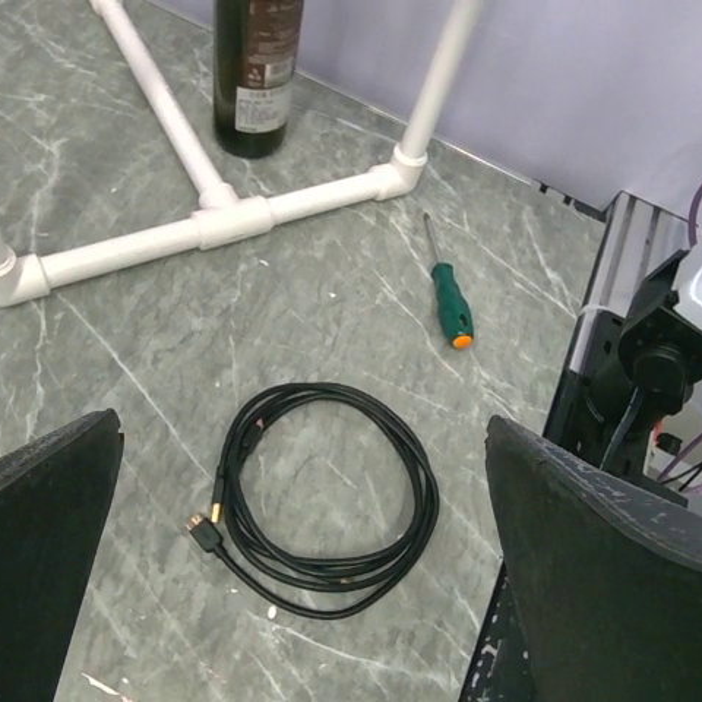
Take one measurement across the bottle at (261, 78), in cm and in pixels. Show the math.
Real span ~ 7.0 cm
Opposite edges: (215, 78), (291, 79)
Apparent span = sqrt((291 - 215)**2 + (79 - 78)**2) = 76 px
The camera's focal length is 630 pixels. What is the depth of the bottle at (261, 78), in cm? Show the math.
Distance = focal length * real span / apparent span = 630 * 7.0 / 76 = 58.0 cm
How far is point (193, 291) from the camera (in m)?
0.53
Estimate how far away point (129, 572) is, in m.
0.41
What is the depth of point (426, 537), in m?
0.45
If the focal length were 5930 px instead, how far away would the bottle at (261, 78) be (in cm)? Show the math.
Distance = focal length * real span / apparent span = 5930 * 7.0 / 76 = 546.2 cm
